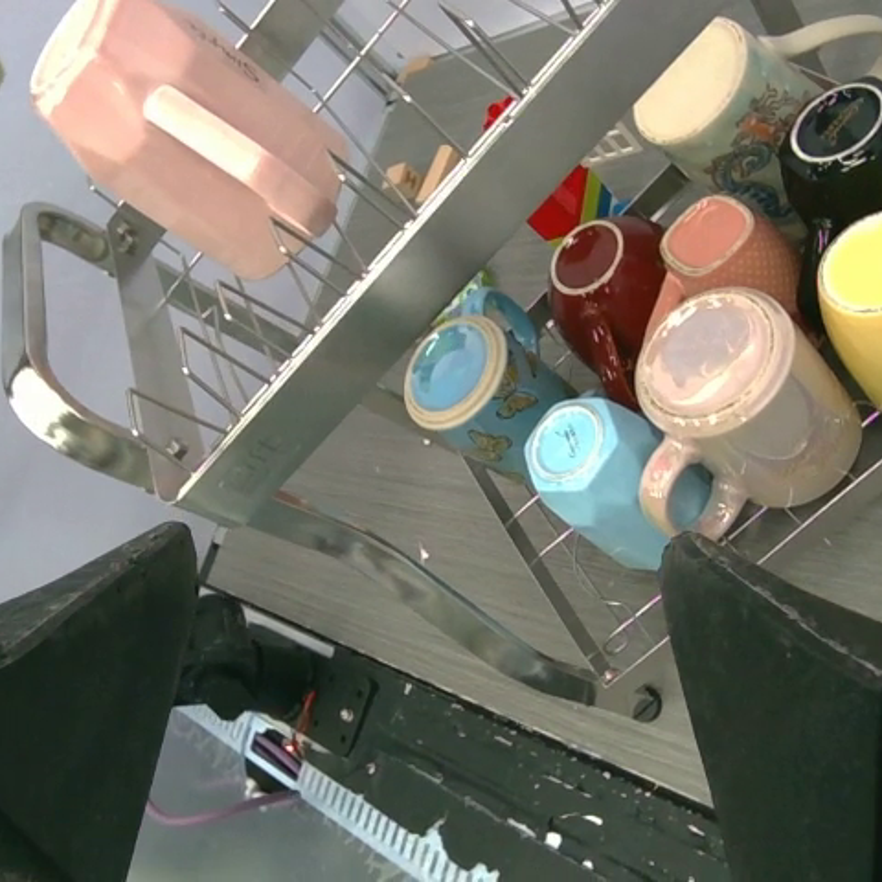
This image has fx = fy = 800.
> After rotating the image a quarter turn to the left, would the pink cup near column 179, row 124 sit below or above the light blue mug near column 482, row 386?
below
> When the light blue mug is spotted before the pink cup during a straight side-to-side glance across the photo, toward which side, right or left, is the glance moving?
left
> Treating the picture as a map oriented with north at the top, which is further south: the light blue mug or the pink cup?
the light blue mug
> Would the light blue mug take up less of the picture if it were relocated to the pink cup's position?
no
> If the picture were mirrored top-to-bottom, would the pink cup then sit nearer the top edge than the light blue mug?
no
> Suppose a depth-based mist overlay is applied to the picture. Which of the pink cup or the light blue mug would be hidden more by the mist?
the light blue mug
